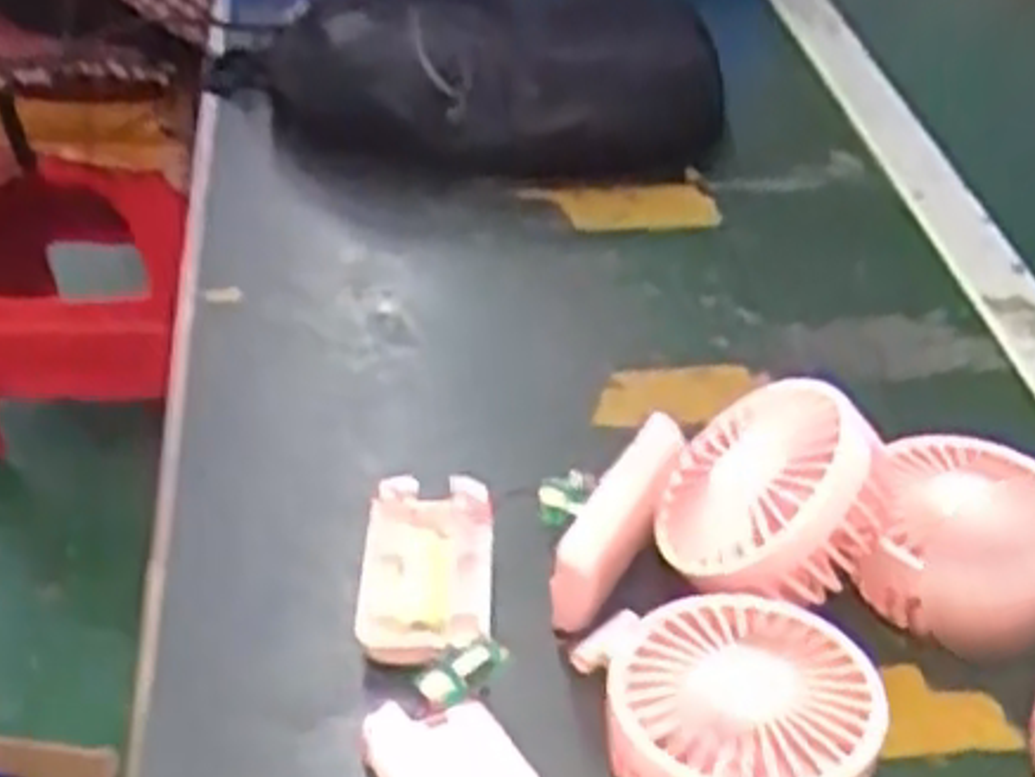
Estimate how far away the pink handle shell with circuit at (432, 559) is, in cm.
53.1
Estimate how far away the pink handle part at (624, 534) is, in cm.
53.1
